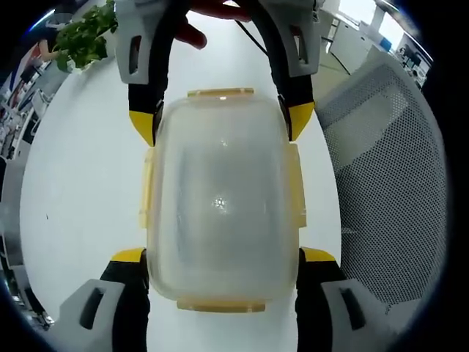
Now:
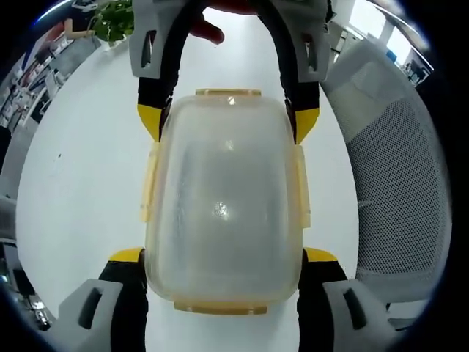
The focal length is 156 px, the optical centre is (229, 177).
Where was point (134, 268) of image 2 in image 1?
on the gripper
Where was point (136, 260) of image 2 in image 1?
on the gripper
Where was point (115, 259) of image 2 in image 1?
on the gripper
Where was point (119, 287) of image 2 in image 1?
on the gripper
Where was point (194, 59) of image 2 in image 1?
hidden
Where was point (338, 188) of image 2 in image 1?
hidden
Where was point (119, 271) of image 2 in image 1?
on the gripper
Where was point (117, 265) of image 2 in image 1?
on the gripper
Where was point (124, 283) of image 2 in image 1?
on the gripper
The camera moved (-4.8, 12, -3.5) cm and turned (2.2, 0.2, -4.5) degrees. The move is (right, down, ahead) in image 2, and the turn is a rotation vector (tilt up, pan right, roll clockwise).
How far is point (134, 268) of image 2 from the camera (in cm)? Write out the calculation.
Match in image 1: it moves with the camera, so can't triangulate
Depth by eye ≈ 6.4 cm
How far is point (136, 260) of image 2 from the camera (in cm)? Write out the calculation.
Match in image 1: it moves with the camera, so can't triangulate
Depth by eye ≈ 7.2 cm
